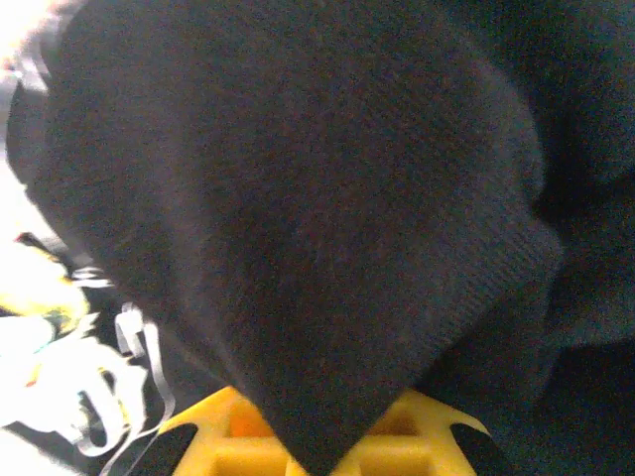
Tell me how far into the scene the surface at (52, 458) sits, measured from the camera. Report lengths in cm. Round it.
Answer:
~15 centimetres
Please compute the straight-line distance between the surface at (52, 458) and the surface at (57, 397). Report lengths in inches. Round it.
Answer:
~1 inch
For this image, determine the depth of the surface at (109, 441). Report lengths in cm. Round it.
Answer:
~15 centimetres
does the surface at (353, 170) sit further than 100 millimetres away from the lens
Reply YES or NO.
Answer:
NO
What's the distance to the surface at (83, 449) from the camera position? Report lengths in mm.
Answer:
~151 millimetres
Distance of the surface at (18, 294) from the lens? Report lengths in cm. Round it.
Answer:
~15 centimetres
